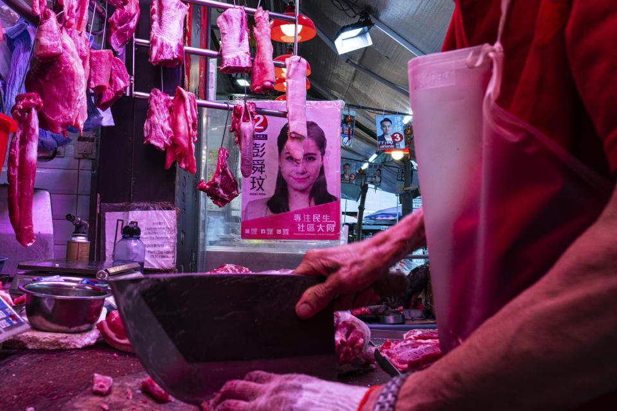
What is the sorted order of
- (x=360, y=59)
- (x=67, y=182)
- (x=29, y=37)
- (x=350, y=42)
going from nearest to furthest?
1. (x=29, y=37)
2. (x=67, y=182)
3. (x=350, y=42)
4. (x=360, y=59)

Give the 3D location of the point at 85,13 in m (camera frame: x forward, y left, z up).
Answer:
(2.54, 1.44, 1.24)

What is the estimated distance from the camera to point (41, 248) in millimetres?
3475

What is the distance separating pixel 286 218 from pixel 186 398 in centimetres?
318

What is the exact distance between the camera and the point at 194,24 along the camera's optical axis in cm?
443

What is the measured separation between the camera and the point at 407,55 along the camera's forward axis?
635 centimetres

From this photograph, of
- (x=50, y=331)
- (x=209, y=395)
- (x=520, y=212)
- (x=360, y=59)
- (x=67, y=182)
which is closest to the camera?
(x=520, y=212)

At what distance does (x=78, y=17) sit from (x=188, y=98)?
1025 mm

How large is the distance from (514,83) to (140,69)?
3.67 meters

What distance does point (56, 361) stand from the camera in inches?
66.1

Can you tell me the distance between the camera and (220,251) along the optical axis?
14.5 ft

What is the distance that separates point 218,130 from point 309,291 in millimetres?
3855

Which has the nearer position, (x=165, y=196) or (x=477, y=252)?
(x=477, y=252)

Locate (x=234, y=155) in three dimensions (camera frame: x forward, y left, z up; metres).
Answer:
(4.63, 0.88, 0.59)

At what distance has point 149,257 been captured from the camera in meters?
3.54

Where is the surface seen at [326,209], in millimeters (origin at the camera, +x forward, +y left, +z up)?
(4199, -196, -45)

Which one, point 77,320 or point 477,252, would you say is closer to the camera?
point 477,252

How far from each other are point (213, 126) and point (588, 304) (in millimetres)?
4569

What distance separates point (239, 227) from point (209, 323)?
349 cm

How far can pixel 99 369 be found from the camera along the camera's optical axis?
5.30 feet

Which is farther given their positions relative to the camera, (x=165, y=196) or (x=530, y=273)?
(x=165, y=196)

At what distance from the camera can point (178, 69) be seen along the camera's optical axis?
12.6 ft

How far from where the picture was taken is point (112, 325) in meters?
1.93
